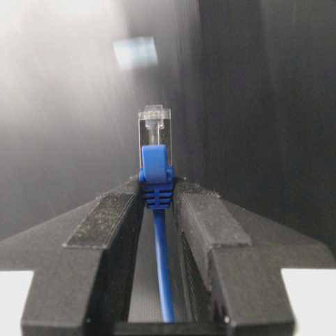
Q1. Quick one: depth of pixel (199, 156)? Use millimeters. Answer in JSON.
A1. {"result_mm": 202}

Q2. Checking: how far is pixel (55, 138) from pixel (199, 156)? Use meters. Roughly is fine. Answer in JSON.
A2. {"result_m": 0.07}

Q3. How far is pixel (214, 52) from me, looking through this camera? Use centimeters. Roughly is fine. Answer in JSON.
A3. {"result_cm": 21}

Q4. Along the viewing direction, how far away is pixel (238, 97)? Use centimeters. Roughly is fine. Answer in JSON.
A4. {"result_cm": 20}

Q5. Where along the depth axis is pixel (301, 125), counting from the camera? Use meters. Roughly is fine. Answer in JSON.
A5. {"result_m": 0.20}

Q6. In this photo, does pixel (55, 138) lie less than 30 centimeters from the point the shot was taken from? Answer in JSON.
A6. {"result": true}

